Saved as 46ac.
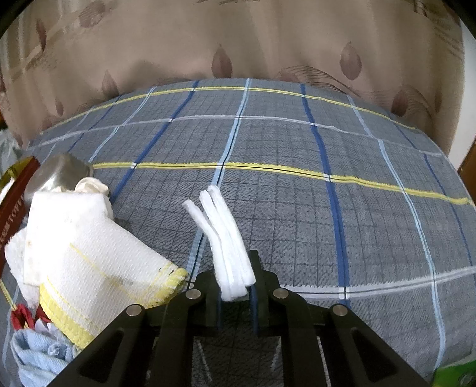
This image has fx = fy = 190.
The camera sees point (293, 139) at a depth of 9 inches.
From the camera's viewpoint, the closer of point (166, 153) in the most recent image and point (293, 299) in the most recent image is point (293, 299) in the most recent image.
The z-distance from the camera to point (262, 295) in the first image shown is 3 inches.
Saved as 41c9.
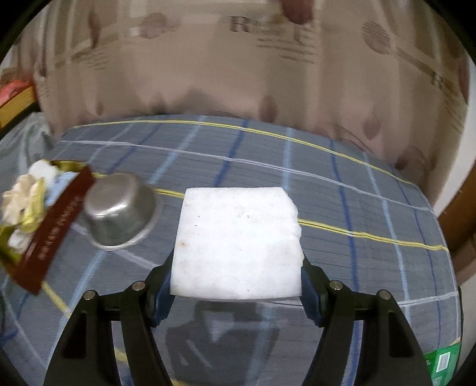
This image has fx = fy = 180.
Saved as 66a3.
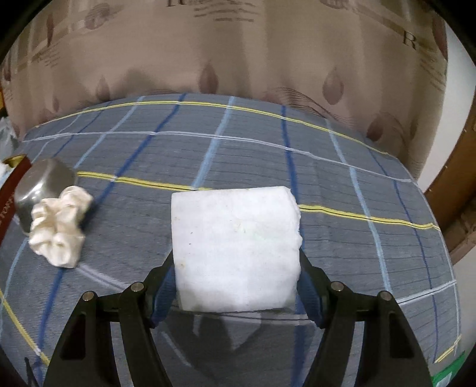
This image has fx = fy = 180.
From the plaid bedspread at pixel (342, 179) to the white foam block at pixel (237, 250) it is 8 inches.
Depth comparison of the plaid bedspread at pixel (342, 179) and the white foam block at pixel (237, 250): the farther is the plaid bedspread.
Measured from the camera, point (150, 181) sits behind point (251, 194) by 3 inches.
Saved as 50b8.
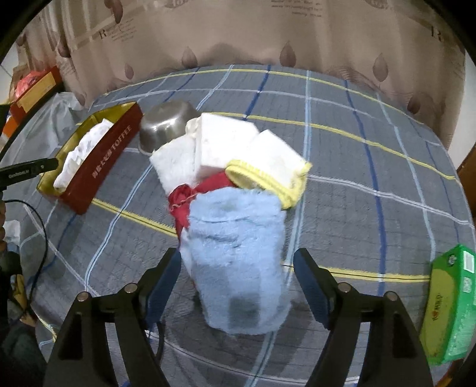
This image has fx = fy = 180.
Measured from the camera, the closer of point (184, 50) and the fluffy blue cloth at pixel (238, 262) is the fluffy blue cloth at pixel (238, 262).
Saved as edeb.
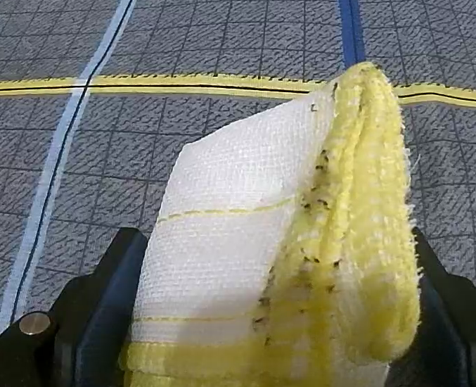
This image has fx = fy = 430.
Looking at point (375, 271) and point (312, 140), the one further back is point (312, 140).
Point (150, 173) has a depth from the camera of 5 inches.
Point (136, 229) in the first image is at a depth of 6 inches.
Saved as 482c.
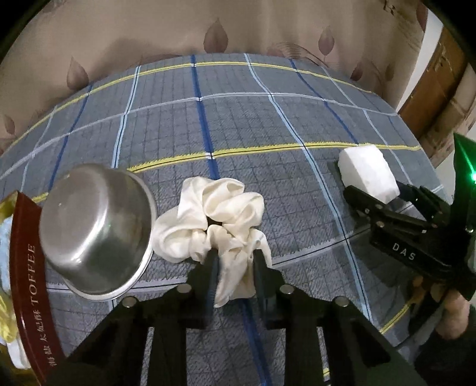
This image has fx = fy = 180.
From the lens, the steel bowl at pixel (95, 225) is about 4 inches away.
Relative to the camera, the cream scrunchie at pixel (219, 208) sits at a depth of 5 inches.
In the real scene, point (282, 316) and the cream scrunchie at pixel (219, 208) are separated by 3 inches, point to point.
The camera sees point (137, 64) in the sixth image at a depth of 9 inches.
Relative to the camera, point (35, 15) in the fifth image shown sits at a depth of 8 inches.
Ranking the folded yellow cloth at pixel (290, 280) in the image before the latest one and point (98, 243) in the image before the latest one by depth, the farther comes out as point (98, 243) in the image before the latest one.
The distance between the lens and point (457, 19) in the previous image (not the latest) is 7 inches.
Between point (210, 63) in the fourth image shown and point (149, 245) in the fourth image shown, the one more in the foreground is point (149, 245) in the fourth image shown.
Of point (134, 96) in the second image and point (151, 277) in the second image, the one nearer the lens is point (151, 277) in the second image.
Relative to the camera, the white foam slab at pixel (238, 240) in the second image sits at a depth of 4 inches.
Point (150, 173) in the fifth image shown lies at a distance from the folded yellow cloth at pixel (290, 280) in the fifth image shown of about 3 inches.
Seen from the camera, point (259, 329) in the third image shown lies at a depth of 4 inches.
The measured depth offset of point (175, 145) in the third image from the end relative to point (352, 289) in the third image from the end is 4 inches.
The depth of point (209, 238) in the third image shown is 4 inches.
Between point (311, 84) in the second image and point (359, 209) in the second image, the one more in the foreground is point (359, 209) in the second image.
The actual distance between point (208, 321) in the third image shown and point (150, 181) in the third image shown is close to 6 inches.
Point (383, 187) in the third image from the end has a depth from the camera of 7 inches.
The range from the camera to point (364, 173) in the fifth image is 3 inches.
